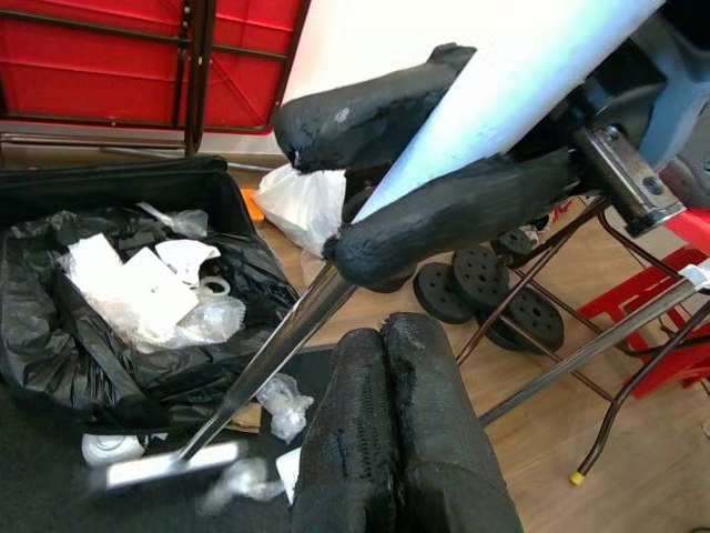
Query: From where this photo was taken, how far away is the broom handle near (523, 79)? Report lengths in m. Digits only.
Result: 0.110
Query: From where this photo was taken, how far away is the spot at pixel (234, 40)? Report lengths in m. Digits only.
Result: 0.910
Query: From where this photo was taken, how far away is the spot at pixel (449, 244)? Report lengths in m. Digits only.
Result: 0.121
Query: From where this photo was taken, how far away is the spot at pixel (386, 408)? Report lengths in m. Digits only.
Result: 0.071
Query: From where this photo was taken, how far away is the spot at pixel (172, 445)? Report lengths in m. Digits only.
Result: 0.758
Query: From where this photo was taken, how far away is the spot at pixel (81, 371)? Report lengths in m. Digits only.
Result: 0.611
